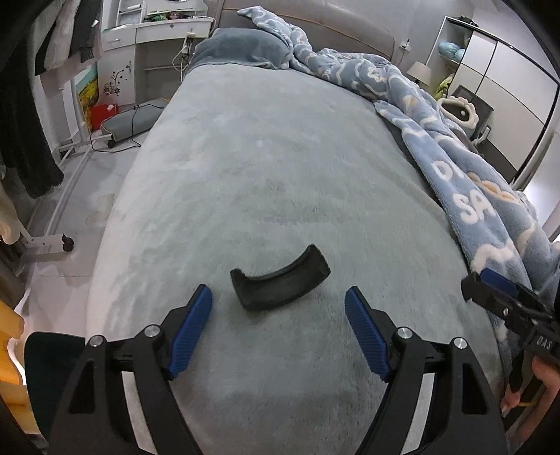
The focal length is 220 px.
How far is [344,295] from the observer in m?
0.131

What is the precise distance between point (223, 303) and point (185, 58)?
4.689 feet

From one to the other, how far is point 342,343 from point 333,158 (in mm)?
207

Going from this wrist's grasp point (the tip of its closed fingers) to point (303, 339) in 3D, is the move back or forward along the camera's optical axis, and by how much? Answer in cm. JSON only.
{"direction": "back", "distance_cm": 2.2}

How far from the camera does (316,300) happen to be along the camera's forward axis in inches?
4.95

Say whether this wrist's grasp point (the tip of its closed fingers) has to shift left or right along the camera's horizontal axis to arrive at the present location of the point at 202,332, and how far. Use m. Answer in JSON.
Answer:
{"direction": "left", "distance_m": 0.039}

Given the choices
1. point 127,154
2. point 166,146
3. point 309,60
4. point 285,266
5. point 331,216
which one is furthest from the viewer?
point 127,154

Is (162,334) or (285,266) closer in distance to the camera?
(162,334)

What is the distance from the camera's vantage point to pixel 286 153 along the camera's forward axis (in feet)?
0.741

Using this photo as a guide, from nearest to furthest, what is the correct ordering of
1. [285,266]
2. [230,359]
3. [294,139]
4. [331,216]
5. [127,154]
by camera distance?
[230,359] → [285,266] → [331,216] → [294,139] → [127,154]

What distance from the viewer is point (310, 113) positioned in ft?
1.113

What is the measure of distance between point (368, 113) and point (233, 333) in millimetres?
594

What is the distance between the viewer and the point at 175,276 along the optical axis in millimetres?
116

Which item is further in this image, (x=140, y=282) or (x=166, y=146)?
(x=166, y=146)

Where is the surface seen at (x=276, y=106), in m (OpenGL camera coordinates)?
(-0.003, 0.213, -0.324)

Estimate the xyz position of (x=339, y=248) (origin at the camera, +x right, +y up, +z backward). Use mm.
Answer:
(45, -13, -156)

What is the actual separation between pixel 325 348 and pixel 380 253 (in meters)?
0.094

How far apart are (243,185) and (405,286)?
159 mm

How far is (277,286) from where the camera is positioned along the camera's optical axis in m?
0.116

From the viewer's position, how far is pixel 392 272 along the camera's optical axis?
153 millimetres

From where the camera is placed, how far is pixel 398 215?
20.4 centimetres

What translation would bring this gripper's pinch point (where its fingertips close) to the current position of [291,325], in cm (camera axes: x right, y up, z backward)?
(0.8, -1.7, 1.9)

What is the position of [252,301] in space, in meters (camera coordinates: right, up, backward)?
(-0.013, -0.035, -0.105)

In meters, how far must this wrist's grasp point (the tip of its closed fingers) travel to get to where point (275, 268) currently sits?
0.013

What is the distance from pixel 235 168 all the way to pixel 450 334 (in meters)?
0.246

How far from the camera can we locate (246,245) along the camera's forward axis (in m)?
0.140
